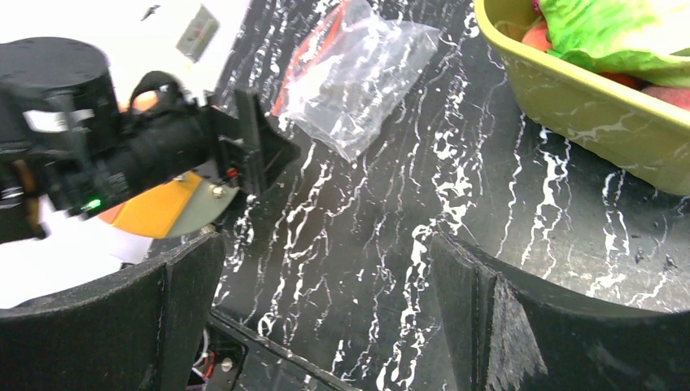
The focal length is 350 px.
Q: Would lining up on the green lettuce mean heading right?
A: yes
Q: Distance from the jaw tips to the green lettuce along the approach axis? Give it in inches. Just the number.
A: 6.4
